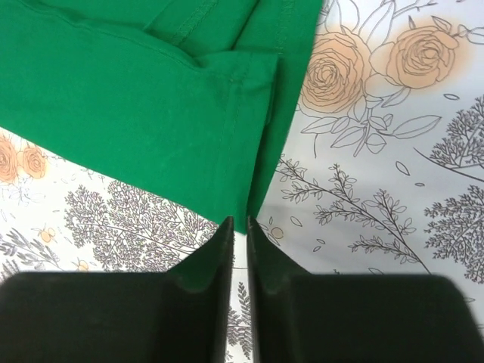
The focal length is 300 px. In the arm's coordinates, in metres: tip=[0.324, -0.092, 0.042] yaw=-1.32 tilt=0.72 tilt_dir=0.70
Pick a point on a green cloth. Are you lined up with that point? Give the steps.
Green cloth: at (156, 94)
Where the gripper would land if lowered vertically: (258, 206)
Offset right in the image ≈ -0.066 m
Offset up in the image ≈ 0.064 m
Image right, in the arm's axes = (cos(yaw), sin(yaw)) = (cos(-1.32), sin(-1.32)) = (0.248, -0.969)
Image up, in the arm's axes = (-sin(yaw), cos(yaw)) = (0.969, 0.248)
Move = offset right * image right + offset up * image up = -0.066 * (0.248, -0.969) + 0.064 * (0.969, 0.248) = (0.046, 0.080) m
Goal = tip + move = (0.324, -0.092) + (0.046, 0.080) = (0.370, -0.012) m
Length of the move = sqrt(0.046^2 + 0.080^2) = 0.092 m
Lined up (within 0.02 m)? 0.092 >= 0.02, so no
